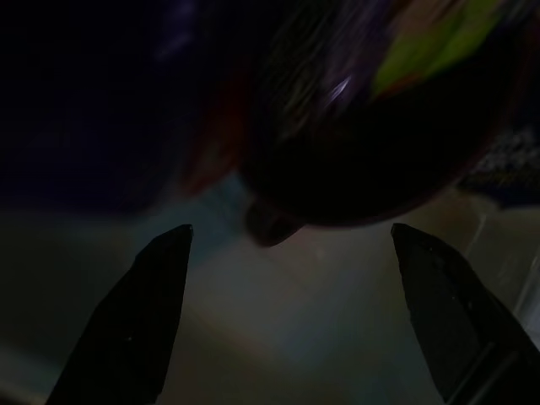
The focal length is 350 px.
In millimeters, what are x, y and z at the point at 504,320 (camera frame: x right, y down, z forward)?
(47, 24, 69)

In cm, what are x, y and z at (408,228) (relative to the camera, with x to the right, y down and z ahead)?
(4.0, 0.8, 10.2)

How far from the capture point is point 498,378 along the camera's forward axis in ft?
0.216

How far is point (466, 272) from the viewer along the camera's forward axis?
0.262ft

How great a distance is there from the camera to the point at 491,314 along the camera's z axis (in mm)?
71

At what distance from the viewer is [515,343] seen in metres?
0.065

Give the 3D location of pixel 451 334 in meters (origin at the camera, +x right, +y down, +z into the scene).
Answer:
(0.040, 0.029, 0.076)

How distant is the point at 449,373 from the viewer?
0.255ft

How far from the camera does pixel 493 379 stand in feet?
0.219

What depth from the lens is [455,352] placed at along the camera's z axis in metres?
0.075

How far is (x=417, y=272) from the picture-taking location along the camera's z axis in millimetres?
92

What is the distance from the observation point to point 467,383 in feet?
0.236
